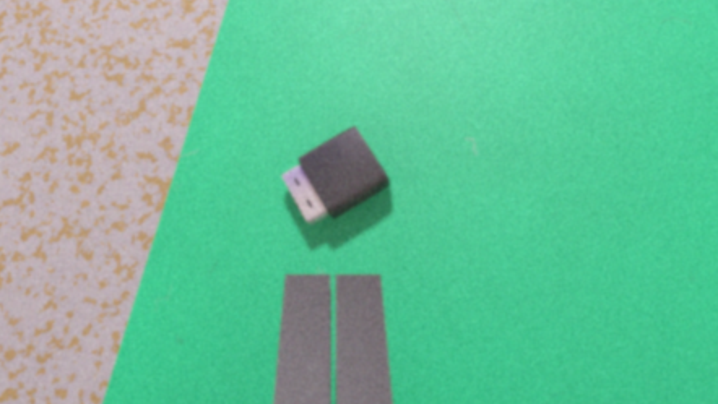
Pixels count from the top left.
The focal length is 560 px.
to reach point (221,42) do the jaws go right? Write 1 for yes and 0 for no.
0
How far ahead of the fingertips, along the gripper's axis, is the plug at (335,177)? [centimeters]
Approximately 4.9 centimeters.
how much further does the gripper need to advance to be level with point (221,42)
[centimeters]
About 11.2 centimeters along the axis.
